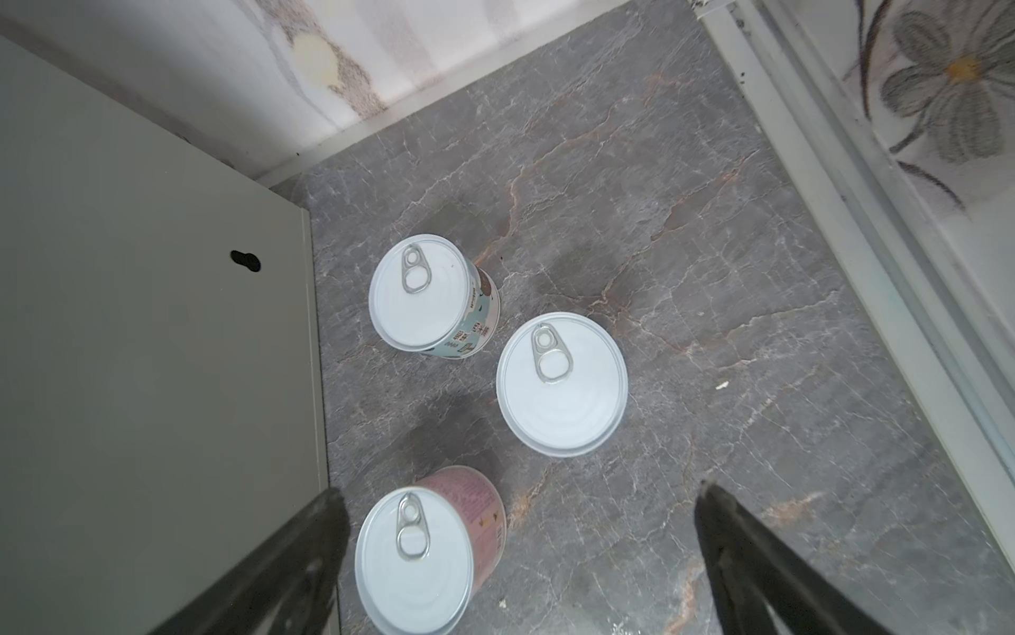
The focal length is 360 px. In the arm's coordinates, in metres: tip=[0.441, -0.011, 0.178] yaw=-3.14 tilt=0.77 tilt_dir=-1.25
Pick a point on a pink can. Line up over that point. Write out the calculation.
Pink can: at (435, 527)
Going straight down, the gripper lands at: (574, 455)
Error right in the image ~ -0.082 m
Error up in the image ~ -0.039 m
Image right, in the arm's axes = (cos(yaw), sin(yaw)) = (cos(-3.14), sin(-3.14)) = (-1.000, -0.002)
Image up, in the arm's axes = (-sin(yaw), cos(yaw)) = (0.002, -1.000)
Move = error right * image right + error up * image up = -0.082 * (-1.000, -0.002) + (-0.039) * (0.002, -1.000) = (0.082, 0.039) m
Goal = tip + move = (0.441, -0.011) + (0.082, 0.039) = (0.523, 0.028) m
Distance to move = sqrt(0.082**2 + 0.039**2) = 0.091 m
Lined up before moving (within 0.02 m)? 0.091 >= 0.02, so no
